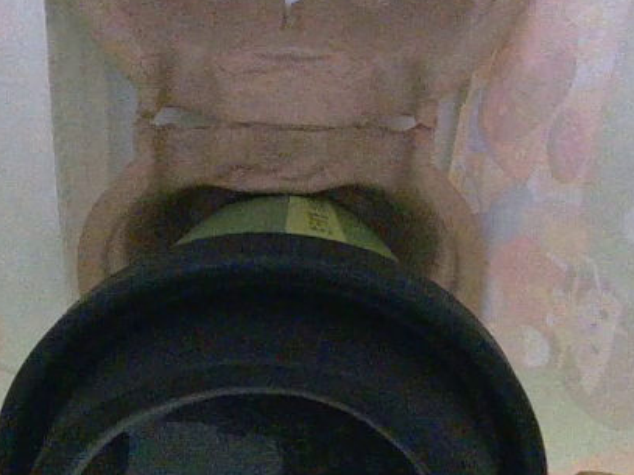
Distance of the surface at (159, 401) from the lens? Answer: 7.8 cm
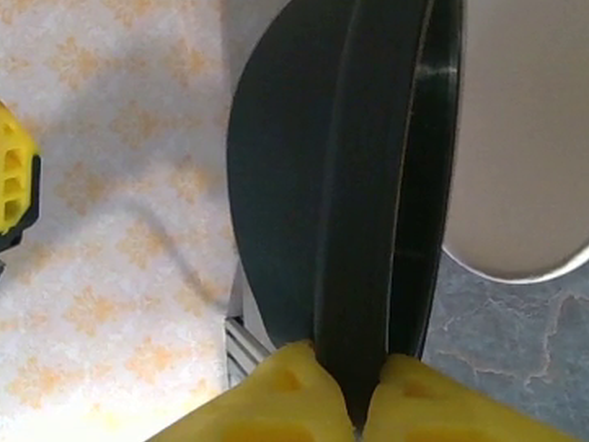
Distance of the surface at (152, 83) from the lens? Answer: 76.6 cm
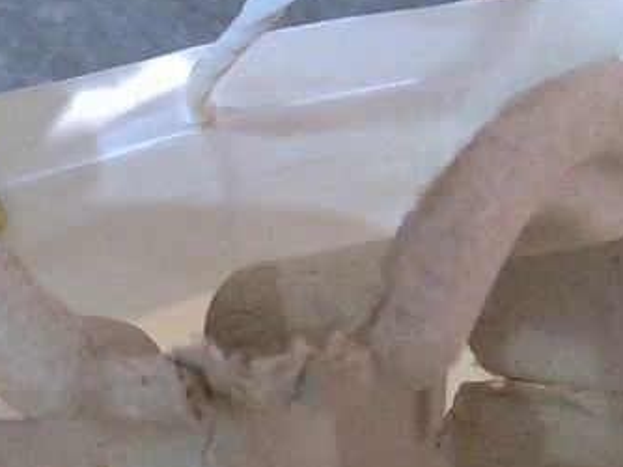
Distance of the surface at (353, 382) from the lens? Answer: 6.3 cm
